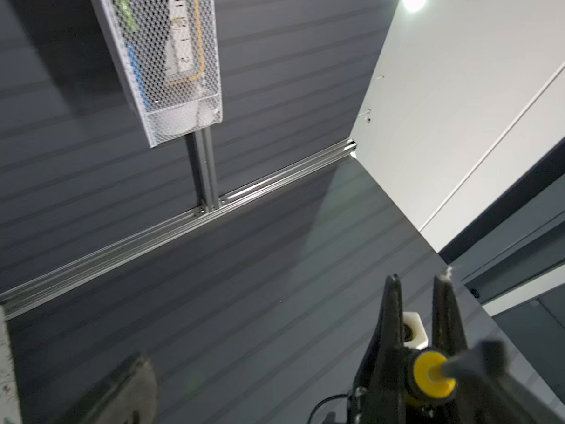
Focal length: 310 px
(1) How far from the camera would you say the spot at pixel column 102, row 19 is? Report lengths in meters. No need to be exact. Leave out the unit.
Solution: 0.31
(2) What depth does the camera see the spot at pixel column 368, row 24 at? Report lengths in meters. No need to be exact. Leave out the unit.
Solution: 0.63
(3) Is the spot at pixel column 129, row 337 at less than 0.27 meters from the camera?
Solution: No
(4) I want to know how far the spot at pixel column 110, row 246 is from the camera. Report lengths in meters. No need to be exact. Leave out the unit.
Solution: 0.68
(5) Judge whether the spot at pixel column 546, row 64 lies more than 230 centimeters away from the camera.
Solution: No
